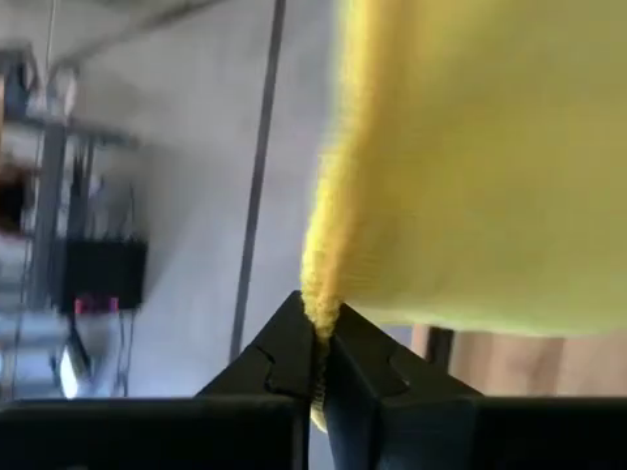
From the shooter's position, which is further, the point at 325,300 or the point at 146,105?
the point at 146,105

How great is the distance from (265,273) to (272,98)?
76.9cm

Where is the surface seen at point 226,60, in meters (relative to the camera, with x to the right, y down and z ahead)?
(-0.436, -0.870, 2.083)

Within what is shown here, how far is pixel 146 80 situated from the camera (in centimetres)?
262.1

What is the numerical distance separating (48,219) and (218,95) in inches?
48.63

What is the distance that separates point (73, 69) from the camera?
3.23m

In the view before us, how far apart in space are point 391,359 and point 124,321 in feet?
9.69

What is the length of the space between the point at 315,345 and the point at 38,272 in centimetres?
280.0

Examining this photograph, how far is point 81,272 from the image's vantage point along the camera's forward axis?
2.28 metres

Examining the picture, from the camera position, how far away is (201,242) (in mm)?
2162

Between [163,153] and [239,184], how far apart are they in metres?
0.75

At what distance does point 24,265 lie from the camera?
2.52m

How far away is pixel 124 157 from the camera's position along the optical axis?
2.77m

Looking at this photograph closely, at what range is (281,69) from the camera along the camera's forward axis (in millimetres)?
1822

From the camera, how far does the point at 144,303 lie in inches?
99.62

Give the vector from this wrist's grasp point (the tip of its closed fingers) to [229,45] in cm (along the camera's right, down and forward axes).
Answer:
(-42.2, -96.3, 196.2)

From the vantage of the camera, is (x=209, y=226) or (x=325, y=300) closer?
(x=325, y=300)

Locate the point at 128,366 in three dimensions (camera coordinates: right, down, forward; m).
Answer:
(-1.203, 0.854, 2.642)

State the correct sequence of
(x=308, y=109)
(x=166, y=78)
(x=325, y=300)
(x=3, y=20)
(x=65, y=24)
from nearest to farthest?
1. (x=325, y=300)
2. (x=308, y=109)
3. (x=166, y=78)
4. (x=3, y=20)
5. (x=65, y=24)

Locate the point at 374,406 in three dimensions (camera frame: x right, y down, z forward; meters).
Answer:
(0.009, 0.025, 0.061)

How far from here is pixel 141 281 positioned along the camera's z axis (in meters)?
2.50

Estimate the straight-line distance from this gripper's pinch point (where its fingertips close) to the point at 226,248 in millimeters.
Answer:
1966

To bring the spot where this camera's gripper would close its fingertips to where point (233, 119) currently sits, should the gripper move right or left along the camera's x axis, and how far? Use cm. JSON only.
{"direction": "left", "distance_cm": 39.4}

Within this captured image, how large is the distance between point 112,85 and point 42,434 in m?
3.40

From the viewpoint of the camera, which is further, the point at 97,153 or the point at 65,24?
the point at 65,24

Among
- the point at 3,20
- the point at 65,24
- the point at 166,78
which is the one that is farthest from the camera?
the point at 65,24

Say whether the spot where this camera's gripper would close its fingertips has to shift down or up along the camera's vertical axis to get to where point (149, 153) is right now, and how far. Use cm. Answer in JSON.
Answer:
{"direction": "up", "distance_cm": 52.9}
